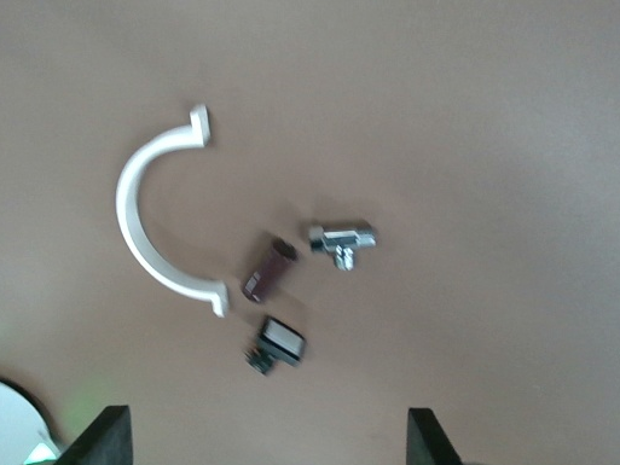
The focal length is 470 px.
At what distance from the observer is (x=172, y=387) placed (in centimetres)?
54.2

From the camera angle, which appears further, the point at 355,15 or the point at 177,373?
the point at 177,373

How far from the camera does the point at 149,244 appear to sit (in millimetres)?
462

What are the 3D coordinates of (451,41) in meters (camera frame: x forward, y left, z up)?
(0.368, -0.108, 0.146)

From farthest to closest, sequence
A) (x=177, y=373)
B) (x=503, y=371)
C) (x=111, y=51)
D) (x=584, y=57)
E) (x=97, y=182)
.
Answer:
(x=177, y=373) → (x=503, y=371) → (x=97, y=182) → (x=111, y=51) → (x=584, y=57)

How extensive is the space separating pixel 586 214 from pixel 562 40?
5.81 inches

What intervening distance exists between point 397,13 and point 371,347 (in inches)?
12.36

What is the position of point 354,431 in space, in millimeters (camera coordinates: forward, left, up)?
(544, -53, -236)

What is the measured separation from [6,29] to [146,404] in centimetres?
41.8

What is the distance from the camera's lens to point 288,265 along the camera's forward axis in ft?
1.43

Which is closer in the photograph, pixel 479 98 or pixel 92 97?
pixel 479 98

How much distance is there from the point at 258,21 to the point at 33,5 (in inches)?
7.37

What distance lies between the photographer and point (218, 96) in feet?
1.31

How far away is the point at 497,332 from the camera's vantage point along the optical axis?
0.47m

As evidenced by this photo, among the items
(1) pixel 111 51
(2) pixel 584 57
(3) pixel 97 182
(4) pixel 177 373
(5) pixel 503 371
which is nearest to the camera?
(2) pixel 584 57

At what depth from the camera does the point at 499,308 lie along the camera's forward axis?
0.46 meters

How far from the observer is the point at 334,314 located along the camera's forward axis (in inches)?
18.86

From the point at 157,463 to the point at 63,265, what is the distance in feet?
0.99

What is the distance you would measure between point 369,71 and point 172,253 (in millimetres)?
253

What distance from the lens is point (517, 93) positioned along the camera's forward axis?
14.91 inches

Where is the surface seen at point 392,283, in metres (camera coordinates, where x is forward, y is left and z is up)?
(0.458, -0.080, -0.050)

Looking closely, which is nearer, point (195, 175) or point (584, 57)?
point (584, 57)

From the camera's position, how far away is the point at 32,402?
0.57m
